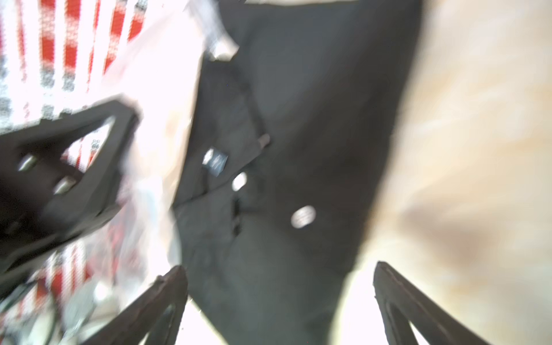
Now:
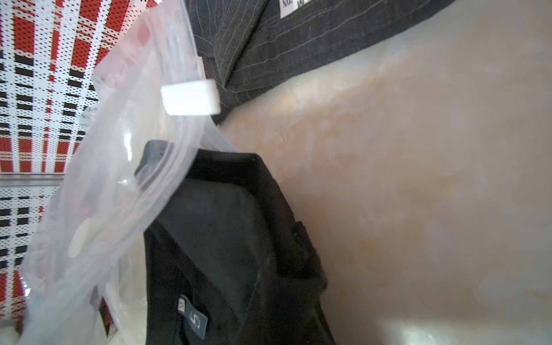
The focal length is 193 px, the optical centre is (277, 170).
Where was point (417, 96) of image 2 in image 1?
out of view
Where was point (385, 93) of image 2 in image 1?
out of view
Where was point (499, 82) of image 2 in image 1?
out of view
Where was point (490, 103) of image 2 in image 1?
out of view
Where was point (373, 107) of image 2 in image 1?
out of view
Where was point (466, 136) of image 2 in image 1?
out of view
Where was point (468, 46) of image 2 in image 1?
out of view
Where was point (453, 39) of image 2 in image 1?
out of view
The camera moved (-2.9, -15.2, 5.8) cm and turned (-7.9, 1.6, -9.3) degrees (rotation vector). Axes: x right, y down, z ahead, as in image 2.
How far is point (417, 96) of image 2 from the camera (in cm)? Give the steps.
Same point in image 1: out of view, so can't triangulate
Depth by eye ≈ 9.4 cm
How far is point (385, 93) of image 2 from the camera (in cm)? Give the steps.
Same point in image 1: out of view, so can't triangulate
Depth by eye ≈ 10.3 cm
